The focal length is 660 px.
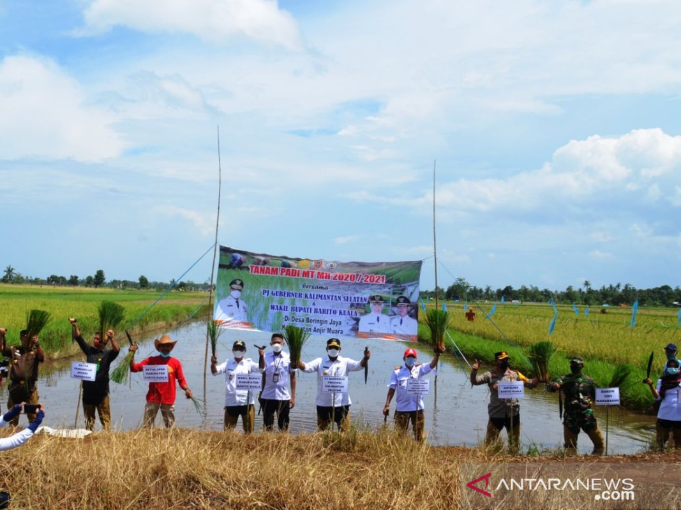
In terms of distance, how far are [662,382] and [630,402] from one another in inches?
216

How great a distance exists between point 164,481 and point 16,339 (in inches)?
483

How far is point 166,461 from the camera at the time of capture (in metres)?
5.38

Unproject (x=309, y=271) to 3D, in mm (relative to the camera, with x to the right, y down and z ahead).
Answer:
(-463, 243, 9776)

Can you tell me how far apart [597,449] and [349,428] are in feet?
10.6

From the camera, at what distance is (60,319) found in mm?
22442

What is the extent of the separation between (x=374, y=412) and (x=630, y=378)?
5.68 meters

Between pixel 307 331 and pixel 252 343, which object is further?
pixel 252 343

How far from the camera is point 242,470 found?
5383 millimetres

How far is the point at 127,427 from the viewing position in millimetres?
9900

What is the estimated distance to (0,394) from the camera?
12323 mm

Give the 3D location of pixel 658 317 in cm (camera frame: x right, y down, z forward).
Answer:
(2166, 428, 4470)

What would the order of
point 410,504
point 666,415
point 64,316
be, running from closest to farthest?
point 410,504, point 666,415, point 64,316

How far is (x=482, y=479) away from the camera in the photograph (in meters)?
5.47

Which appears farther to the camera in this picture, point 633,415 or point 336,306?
point 633,415

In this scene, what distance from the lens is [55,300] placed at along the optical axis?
1496 inches

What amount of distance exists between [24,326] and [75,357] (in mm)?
2613

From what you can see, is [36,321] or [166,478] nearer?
[166,478]

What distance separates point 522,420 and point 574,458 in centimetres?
531

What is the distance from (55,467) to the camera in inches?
212

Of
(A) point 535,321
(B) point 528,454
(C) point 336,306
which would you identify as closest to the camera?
(B) point 528,454

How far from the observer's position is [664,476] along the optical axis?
19.5ft

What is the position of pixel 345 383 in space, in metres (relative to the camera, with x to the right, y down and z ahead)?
(0.06, 1.50, 7.68)
